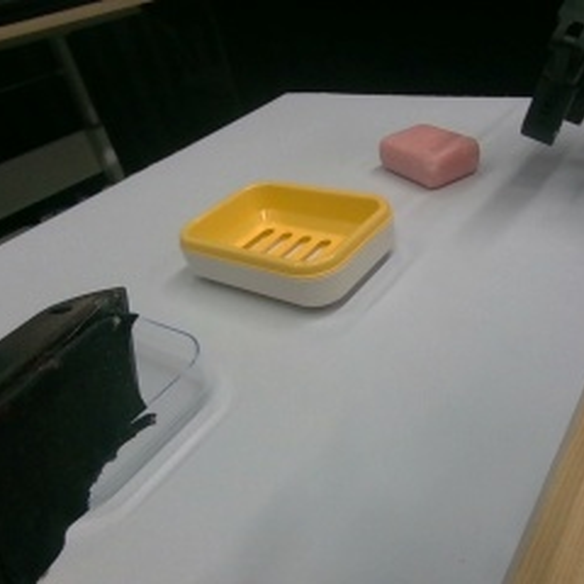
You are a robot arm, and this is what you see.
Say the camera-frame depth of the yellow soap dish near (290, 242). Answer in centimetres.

37.6 cm

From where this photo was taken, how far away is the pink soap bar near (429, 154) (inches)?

16.3 in

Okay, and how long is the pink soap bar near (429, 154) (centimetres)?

8.1 cm

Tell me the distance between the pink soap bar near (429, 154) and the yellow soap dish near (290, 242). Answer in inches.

5.2 in

